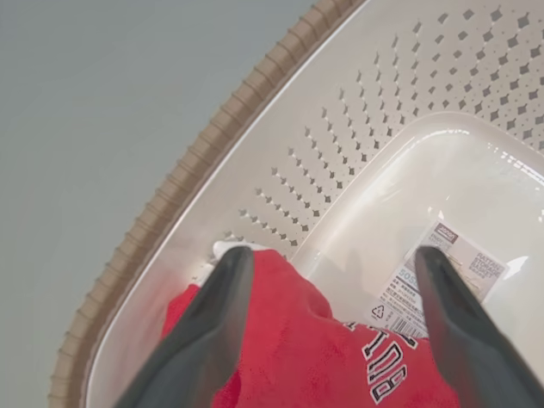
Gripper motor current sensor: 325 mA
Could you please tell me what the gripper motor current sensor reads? The gripper motor current sensor reads 325 mA.
How far from the camera would you say the paper label at column 477, row 265 is in mm? Digits only. 254
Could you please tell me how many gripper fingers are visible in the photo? Two
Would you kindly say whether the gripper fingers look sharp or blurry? They look blurry
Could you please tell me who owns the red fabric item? I can't tell from the photo
